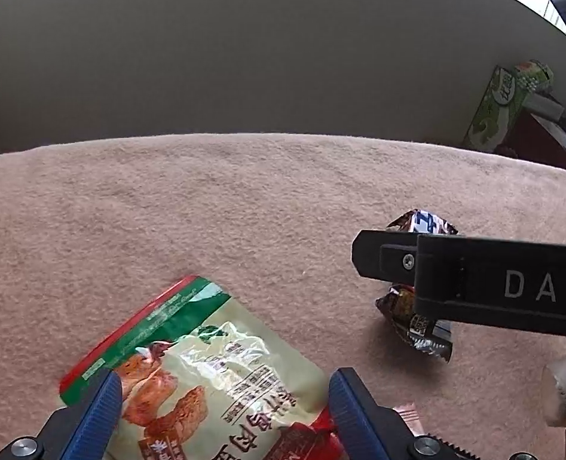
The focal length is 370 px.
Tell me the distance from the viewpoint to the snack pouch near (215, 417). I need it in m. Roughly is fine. 0.10 m
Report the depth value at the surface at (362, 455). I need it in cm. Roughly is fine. 8 cm
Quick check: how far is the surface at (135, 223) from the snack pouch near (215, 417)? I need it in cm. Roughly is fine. 10 cm
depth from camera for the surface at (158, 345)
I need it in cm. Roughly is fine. 12 cm
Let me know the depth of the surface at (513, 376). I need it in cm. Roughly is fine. 15 cm
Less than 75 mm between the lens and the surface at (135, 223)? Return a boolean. False
